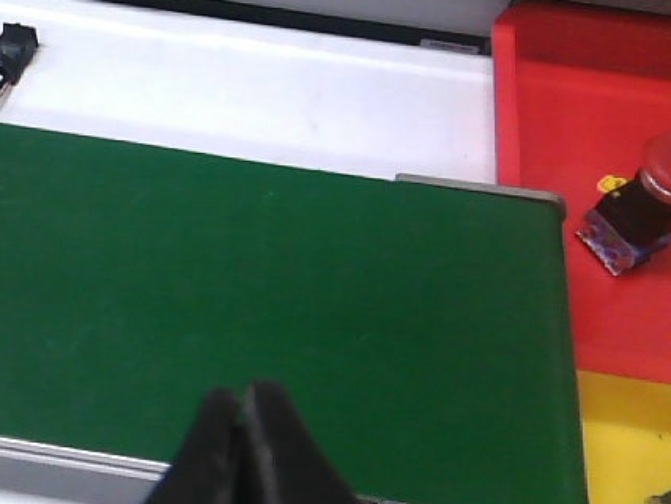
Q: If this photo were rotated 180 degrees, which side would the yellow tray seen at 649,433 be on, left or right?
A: Left
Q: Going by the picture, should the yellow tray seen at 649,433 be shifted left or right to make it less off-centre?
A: Left
